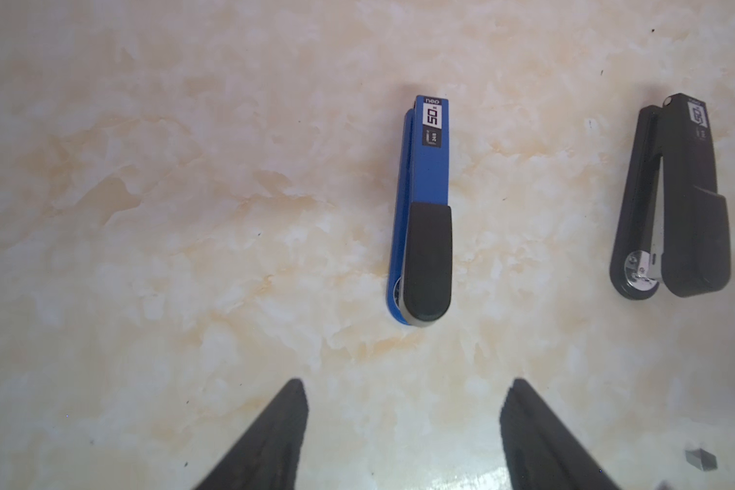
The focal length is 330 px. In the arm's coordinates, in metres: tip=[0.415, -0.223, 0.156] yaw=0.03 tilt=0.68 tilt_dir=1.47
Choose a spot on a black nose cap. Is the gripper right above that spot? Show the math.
Black nose cap: at (429, 261)
Where the gripper would land: (381, 331)
Offset right in the image ≈ 0.024 m
Offset up in the image ≈ 0.042 m
Image right, in the arm's axes = (cos(yaw), sin(yaw)) = (cos(0.03), sin(0.03)) = (1.000, 0.030)
Image up, in the arm's axes = (-sin(yaw), cos(yaw)) = (-0.030, 1.000)
Move = offset right · image right + offset up · image up = 0.024 · (1.000, 0.030) + 0.042 · (-0.030, 1.000) = (0.023, 0.043) m
New position = tip + move = (0.415, -0.223) + (0.023, 0.043) = (0.438, -0.180) m
Length of the move = √(0.023² + 0.043²) = 0.049 m
Lined up (within 0.02 m)? 0.049 ≥ 0.02, so no
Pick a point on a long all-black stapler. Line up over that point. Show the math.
Long all-black stapler: at (672, 202)
Where the gripper would land: (381, 331)
Offset right in the image ≈ 0.201 m
Offset up in the image ≈ 0.081 m
Image right, in the arm's axes = (cos(yaw), sin(yaw)) = (cos(0.03), sin(0.03)) = (1.000, 0.030)
Image up, in the arm's axes = (-sin(yaw), cos(yaw)) = (-0.030, 1.000)
Move = offset right · image right + offset up · image up = 0.201 · (1.000, 0.030) + 0.081 · (-0.030, 1.000) = (0.199, 0.087) m
New position = tip + move = (0.415, -0.223) + (0.199, 0.087) = (0.614, -0.136) m
Length of the move = √(0.199² + 0.087²) = 0.217 m
Lined up already (within 0.02 m)? 0.217 ≥ 0.02, so no
